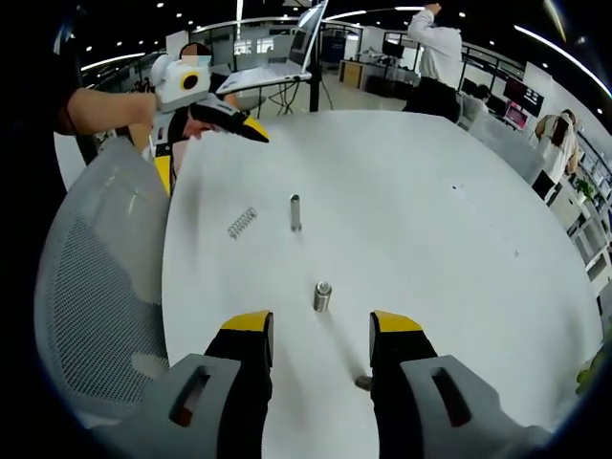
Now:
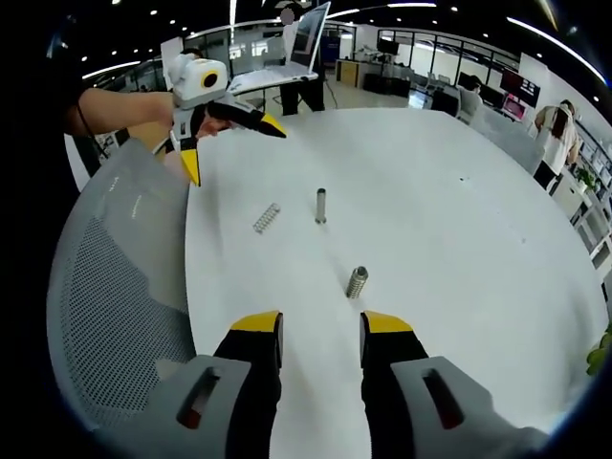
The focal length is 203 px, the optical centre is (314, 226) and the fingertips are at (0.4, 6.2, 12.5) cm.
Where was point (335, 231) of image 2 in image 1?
[310, 240]
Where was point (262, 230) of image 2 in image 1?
[237, 235]
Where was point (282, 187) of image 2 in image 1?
[263, 191]
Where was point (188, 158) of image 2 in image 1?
[161, 164]
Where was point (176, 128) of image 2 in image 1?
[154, 133]
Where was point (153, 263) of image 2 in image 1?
[137, 261]
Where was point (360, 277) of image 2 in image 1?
[323, 293]
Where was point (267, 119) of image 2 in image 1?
[249, 122]
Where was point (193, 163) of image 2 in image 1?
[166, 169]
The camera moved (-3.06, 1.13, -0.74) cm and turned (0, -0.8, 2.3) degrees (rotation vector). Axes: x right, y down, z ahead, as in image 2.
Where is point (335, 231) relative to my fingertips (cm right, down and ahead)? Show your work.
In image 1: (310, 240)
Lens distortion: small
With the camera's turn undone = (310, 240) rotated by (0, 0.8, -2.3) degrees = (313, 240)
Parallax in x = 313 − 335 = -22 px
Pixels from centre = 313 − 314 = -1 px
Depth = (focal length × move right − pixels from centre × move ahead) ÷ parallax = (203 × (-3.06) − (-1) × (-0.74)) ÷ (-22) = (-621.18 − 0.74) ÷ (-22) = -621.92 ÷ (-22) = 28.3 cm
Right of the camera = (x − centre x) × depth ÷ focal length = (335 − 314) × 28.3 ÷ 203 = 2.9 cm
Down from the camera = (y − centre y) × depth ÷ focal length = (231 − 226) × 28.3 ÷ 203 = 0.7 cm
From the fingertips = (right, down, depth) − fingertips = (2.9, 0.7, 28.3) − (0.4, 6.2, 12.5) = (2.5, -5.5, 15.8) cm
Between the fingers? no
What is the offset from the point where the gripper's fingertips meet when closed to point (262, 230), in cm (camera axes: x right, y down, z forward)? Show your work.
In image 1: (237, 235)
Lens distortion: too large to triangulate
Depth ≈ 28.7 cm
Right of the camera ≈ -7.5 cm
Down from the camera ≈ 0.5 cm
From the fingertips = (right, down, depth) − fingertips = (-7.5, 0.5, 28.7) − (0.4, 6.2, 12.5) = (-7.9, -5.7, 16.2) cm
Between the fingers? no
